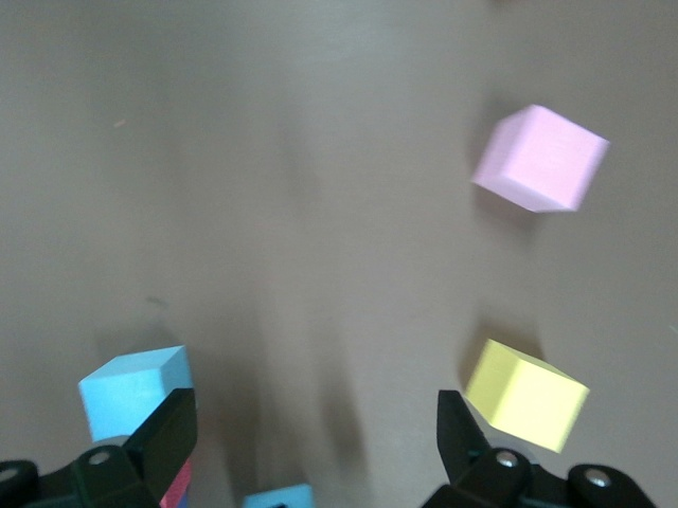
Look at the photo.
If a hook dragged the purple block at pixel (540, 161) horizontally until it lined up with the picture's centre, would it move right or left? Left
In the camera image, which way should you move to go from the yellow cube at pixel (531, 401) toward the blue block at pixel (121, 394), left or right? Left
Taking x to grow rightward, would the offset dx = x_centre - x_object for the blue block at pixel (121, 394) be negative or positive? Positive
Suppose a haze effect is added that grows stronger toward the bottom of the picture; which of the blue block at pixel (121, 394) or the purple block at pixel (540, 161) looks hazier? The blue block
